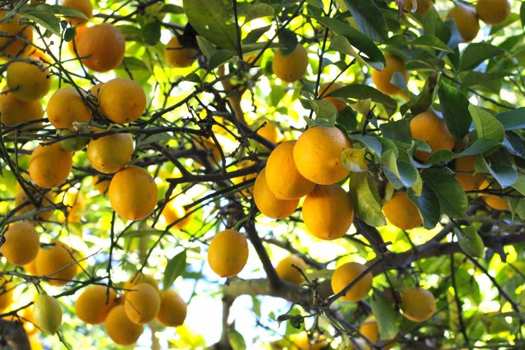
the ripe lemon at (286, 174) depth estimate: 87.6cm
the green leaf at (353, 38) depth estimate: 95.6cm
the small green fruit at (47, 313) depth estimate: 103.6cm
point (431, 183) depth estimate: 93.1cm
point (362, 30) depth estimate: 96.5cm
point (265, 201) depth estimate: 94.0cm
